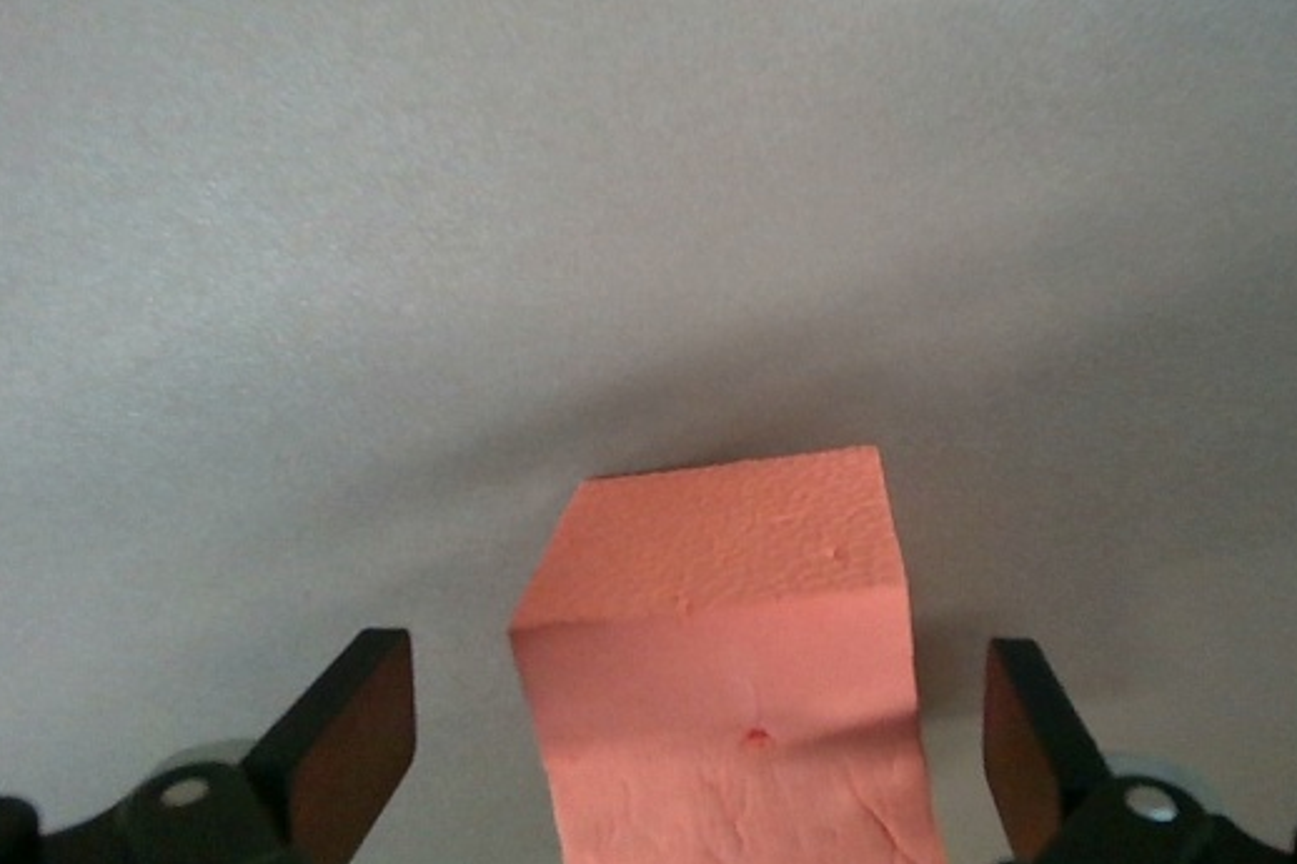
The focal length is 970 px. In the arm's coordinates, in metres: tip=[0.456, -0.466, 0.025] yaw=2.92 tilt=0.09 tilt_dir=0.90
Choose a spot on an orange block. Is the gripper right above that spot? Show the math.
Orange block: pixel (712, 627)
Going straight down, the gripper lands at: (700, 693)
Offset right in the image ≈ 0.005 m
Offset up in the image ≈ 0.026 m
Image right, in the arm's axes = (cos(yaw), sin(yaw)) = (cos(2.92), sin(2.92)) = (-0.976, 0.220)
Image up, in the arm's axes = (-sin(yaw), cos(yaw)) = (-0.220, -0.976)
Move = offset right × image right + offset up × image up = 0.005 × (-0.976, 0.220) + 0.026 × (-0.220, -0.976) = (-0.011, -0.024) m
Goal = tip + move = (0.456, -0.466) + (-0.011, -0.024) = (0.445, -0.490) m
Distance to move = √((-0.011)² + (-0.024)²) = 0.026 m
Lined up (within 0.02 m)? 0.026 ≥ 0.02, so no
